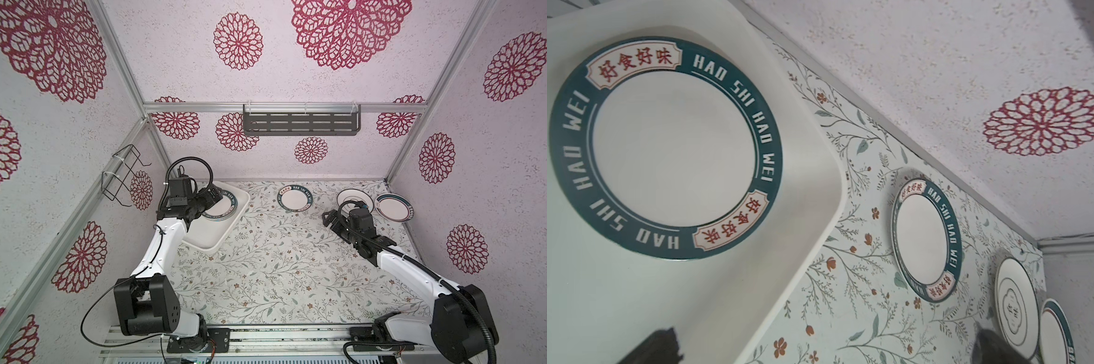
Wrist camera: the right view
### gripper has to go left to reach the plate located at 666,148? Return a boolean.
true

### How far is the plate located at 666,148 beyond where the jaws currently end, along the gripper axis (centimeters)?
approx. 19.0 cm

